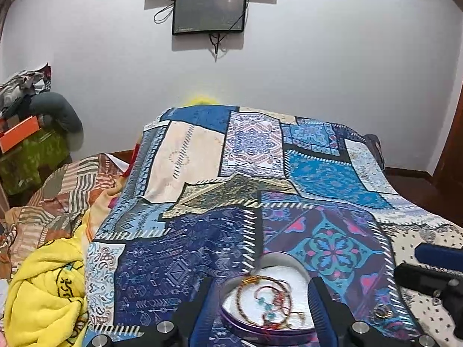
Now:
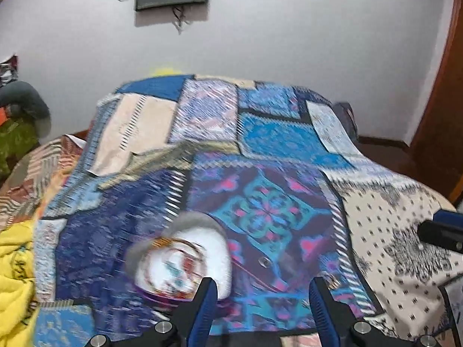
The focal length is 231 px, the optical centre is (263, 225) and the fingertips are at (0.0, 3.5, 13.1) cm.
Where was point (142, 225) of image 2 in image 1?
[222, 260]
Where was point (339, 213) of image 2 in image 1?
[389, 252]
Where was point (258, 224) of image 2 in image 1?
[326, 263]
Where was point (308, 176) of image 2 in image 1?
[361, 219]
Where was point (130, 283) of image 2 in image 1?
[217, 315]
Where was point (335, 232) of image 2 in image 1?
[387, 269]
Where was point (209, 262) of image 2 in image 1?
[294, 297]
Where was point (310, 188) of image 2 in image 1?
[365, 230]
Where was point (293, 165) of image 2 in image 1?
[345, 206]
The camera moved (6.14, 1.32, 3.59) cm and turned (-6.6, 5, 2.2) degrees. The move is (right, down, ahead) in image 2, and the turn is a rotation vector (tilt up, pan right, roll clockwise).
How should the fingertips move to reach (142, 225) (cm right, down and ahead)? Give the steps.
Match in image 1: (222, 260)
Lens distortion: too large to triangulate
Depth by eye ≈ 22.7 cm
Right of the camera ≈ -13.2 cm
Down from the camera ≈ 0.0 cm
Offset = (right, down, depth) − fingertips = (-13.2, 0.0, 22.7) − (0.0, 3.5, 13.1) = (-13.2, -3.5, 9.6) cm
Would closing now pinch that exact spot? no
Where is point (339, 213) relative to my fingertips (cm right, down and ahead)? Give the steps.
Match in image 1: (389, 252)
Lens distortion: too large to triangulate
Depth by eye ≈ 28.3 cm
Right of the camera ≈ 9.6 cm
Down from the camera ≈ -1.5 cm
Offset = (right, down, depth) − fingertips = (9.6, -1.5, 28.3) − (0.0, 3.5, 13.1) = (9.6, -5.0, 15.2) cm
Would closing now pinch that exact spot? no
